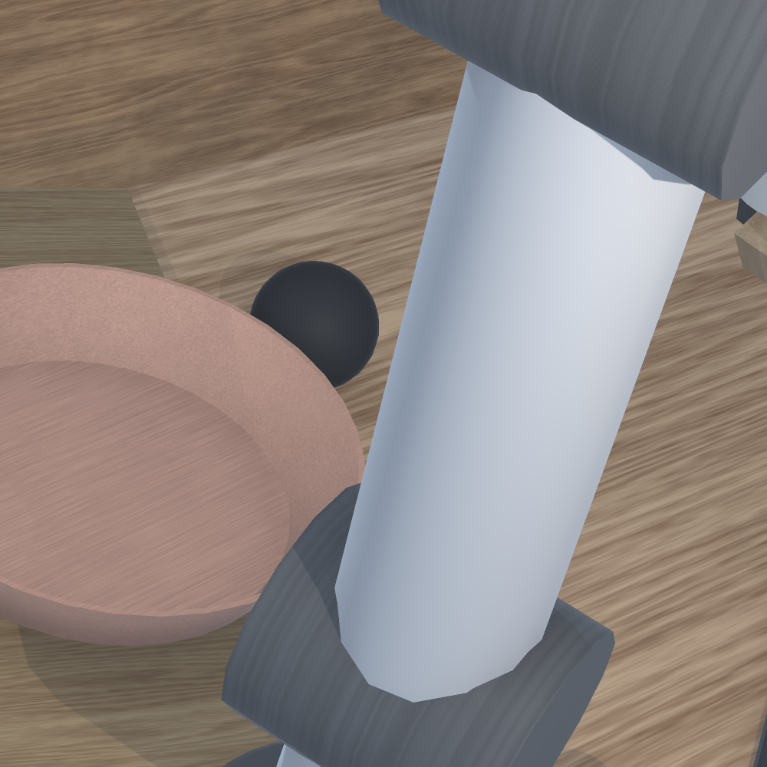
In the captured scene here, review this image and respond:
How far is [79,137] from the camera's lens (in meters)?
1.83

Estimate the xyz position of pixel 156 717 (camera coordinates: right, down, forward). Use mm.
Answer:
(-99, 146, 1062)

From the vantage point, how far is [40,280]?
1.21m

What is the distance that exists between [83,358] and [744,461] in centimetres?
35.9

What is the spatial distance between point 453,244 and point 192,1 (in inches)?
44.66

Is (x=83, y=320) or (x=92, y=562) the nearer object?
(x=92, y=562)

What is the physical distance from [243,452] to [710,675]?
0.827 ft

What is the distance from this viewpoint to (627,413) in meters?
1.31

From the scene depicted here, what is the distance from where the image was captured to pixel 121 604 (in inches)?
43.38

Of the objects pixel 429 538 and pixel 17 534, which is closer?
pixel 429 538

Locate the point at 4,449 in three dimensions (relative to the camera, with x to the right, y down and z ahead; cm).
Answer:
(-18.0, 3.2, 115.9)

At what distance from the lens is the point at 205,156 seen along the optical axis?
194.6 centimetres

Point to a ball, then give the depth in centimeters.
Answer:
(322,316), 121.4 centimeters

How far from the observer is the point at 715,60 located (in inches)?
24.07

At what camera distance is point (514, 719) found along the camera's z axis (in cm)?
85.3

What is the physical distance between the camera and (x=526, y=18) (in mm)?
635

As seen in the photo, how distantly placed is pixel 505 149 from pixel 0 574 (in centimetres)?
48.7

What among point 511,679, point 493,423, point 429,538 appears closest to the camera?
point 493,423
